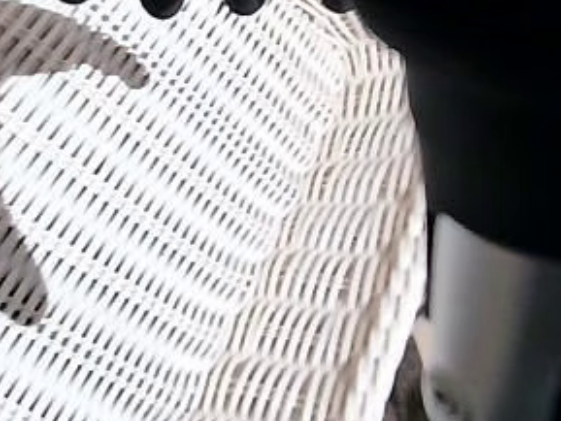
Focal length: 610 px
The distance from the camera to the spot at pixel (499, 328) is 79 millimeters.
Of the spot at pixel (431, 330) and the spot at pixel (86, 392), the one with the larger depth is the spot at pixel (86, 392).
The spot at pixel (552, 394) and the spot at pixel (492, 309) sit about 14 millimeters from each other.
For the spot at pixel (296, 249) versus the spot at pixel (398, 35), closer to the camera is the spot at pixel (398, 35).
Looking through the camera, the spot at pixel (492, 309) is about 77 millimeters away.
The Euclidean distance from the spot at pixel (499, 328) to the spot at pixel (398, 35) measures 37 millimeters.
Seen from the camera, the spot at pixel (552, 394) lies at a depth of 82 millimeters.
